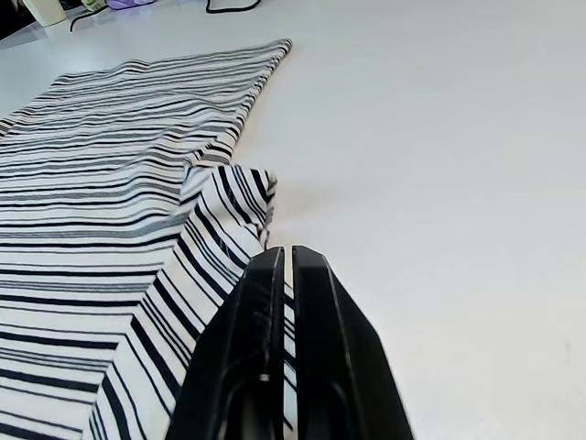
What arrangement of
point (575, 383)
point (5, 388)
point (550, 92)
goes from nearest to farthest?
1. point (575, 383)
2. point (5, 388)
3. point (550, 92)

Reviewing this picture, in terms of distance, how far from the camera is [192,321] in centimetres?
12.7

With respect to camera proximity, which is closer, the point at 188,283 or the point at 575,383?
the point at 575,383

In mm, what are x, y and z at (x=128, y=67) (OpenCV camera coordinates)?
(-204, -211, 347)

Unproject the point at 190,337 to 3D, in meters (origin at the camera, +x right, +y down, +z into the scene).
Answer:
(-0.045, 0.045, 0.122)

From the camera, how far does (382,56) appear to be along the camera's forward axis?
0.26 metres

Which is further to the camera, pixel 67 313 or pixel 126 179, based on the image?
pixel 126 179

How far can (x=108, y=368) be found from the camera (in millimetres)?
123

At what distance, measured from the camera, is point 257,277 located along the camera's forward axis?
0.08 meters

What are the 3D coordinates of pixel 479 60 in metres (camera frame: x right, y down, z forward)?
(0.155, -0.145, 0.229)

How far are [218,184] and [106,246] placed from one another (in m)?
0.08

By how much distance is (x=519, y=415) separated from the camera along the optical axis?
0.312 ft

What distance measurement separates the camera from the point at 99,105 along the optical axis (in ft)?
1.00

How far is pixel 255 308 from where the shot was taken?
68mm

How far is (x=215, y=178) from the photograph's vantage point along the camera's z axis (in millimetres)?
159

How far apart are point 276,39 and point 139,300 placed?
338 mm

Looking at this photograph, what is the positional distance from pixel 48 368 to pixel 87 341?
20 millimetres

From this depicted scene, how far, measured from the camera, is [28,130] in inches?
11.84

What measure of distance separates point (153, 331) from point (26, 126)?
0.34 meters

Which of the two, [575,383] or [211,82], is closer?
[575,383]

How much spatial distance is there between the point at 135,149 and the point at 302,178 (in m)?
0.15

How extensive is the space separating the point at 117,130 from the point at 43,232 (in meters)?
0.12

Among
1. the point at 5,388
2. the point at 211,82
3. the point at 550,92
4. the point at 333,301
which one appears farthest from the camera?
the point at 211,82
